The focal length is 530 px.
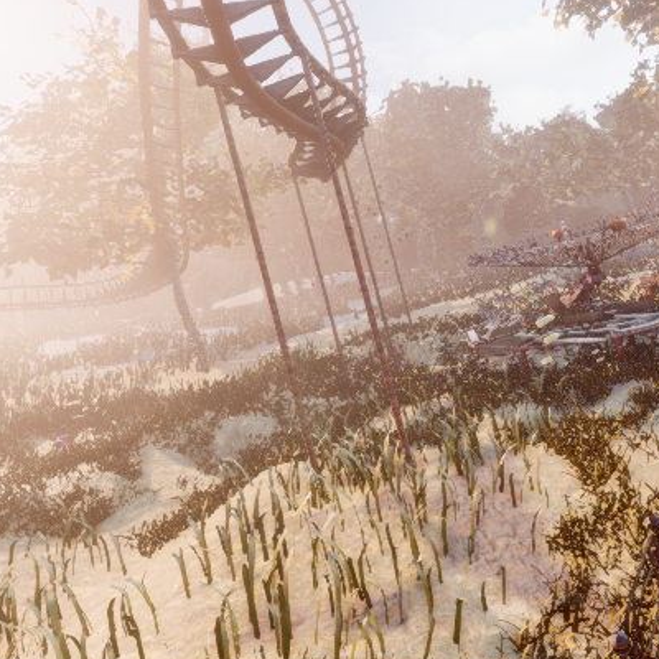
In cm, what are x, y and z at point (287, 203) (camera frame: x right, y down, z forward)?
(-570, -1853, 7541)

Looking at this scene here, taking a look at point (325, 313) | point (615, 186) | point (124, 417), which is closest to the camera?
point (124, 417)

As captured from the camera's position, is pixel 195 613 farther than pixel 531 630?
Yes

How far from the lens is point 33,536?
47.1 feet

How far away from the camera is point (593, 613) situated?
6.96 meters

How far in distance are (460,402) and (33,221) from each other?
25.9 meters

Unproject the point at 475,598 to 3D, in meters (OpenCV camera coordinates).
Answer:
(2.01, 3.53, 7.43)

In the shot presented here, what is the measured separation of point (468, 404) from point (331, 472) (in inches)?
202

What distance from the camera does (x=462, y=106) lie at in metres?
70.0

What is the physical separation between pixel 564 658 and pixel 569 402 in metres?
9.68

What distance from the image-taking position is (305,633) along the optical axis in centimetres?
746

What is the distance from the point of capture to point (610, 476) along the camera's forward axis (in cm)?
959

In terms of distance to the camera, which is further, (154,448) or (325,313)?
(325,313)

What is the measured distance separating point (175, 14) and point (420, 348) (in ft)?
65.4

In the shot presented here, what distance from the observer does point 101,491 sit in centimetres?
1578

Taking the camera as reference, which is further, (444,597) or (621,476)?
(621,476)

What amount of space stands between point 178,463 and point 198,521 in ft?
14.7

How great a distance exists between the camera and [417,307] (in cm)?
4048

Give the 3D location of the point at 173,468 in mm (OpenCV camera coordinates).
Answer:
(-4617, 4092, 17677)

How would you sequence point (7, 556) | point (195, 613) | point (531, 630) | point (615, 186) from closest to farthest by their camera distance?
point (531, 630) < point (195, 613) < point (7, 556) < point (615, 186)

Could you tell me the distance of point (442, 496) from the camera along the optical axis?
10.2 metres

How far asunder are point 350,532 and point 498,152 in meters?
69.0

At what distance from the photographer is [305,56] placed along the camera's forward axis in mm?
10817
